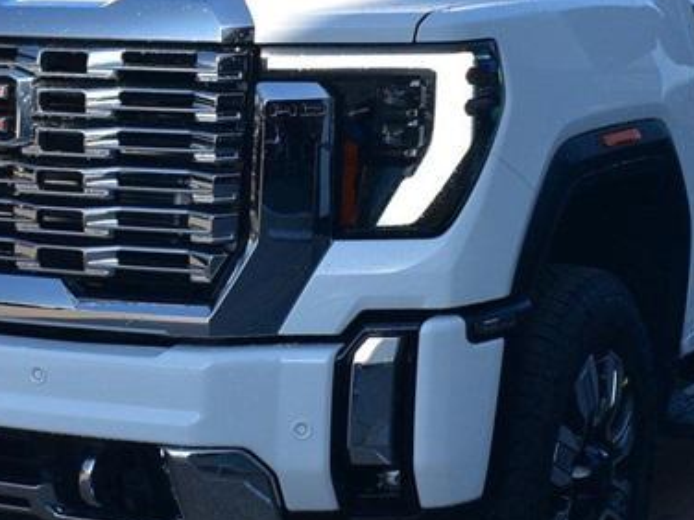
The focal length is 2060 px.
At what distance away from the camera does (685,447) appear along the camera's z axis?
6.87 metres

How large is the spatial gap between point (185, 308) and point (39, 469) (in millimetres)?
426

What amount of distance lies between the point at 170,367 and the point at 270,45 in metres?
0.62

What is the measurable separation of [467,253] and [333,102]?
37 cm

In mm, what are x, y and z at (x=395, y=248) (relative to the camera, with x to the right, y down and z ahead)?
(89, -22, 3764)

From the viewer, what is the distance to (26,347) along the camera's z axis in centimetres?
382

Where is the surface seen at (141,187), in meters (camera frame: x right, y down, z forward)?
(-0.38, -0.13, 3.79)

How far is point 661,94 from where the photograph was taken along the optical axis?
4.75m

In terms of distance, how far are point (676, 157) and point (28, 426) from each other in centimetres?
177

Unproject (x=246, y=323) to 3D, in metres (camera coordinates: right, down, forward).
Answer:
(-0.18, 0.11, 3.73)

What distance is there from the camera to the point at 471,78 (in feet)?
12.6

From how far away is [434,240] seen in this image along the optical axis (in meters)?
3.78

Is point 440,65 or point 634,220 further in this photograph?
point 634,220

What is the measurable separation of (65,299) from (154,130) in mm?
359

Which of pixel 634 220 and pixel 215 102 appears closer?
pixel 215 102

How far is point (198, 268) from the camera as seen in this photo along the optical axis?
377 centimetres

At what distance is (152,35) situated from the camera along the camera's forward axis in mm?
3757

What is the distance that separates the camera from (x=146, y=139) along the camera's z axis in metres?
3.79

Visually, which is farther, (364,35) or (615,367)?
(615,367)

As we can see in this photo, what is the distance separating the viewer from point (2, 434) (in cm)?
385

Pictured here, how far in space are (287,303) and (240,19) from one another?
0.53m
